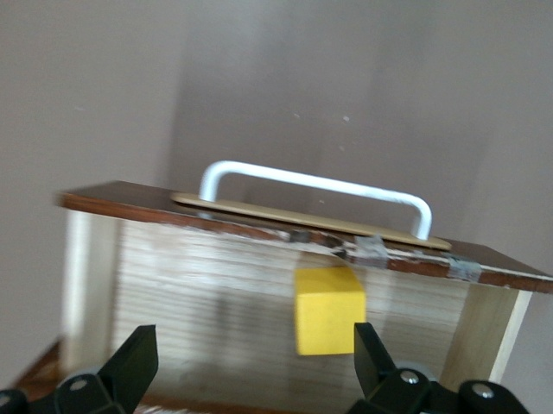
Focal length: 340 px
* **range the point at (28, 138) to the handle near (314, 185):** 33.7 centimetres
* **depth of the block near (329, 310):** 22.8 centimetres
* **Euclidean the block near (329, 310)–the point at (79, 264):** 16.7 centimetres
* **camera-to-point at (147, 40) distance:** 34.5 centimetres
* **proximity winner the handle near (314, 185) vs the point at (22, 130):** the handle near (314, 185)
* **the point at (28, 138) depth (from camera):** 36.6 centimetres
* **shallower of the point at (253, 366) and the point at (79, 264):** the point at (79, 264)
* **line length the point at (29, 145) to the point at (253, 366):** 33.8 centimetres
